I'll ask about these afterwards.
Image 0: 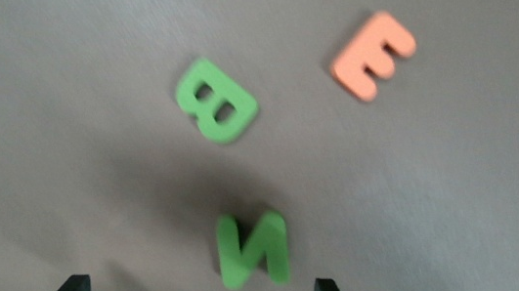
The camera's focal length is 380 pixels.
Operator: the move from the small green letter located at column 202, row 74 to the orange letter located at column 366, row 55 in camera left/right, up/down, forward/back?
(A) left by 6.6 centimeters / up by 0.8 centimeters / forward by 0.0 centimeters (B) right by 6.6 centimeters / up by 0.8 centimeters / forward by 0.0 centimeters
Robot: B
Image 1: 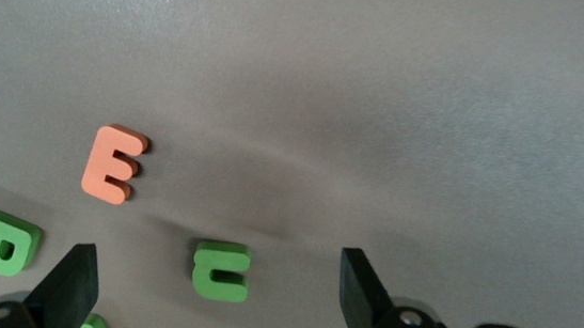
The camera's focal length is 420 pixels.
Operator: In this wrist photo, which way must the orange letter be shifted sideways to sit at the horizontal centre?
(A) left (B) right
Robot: B
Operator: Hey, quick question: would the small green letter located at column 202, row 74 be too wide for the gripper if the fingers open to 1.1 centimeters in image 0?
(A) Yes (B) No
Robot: A
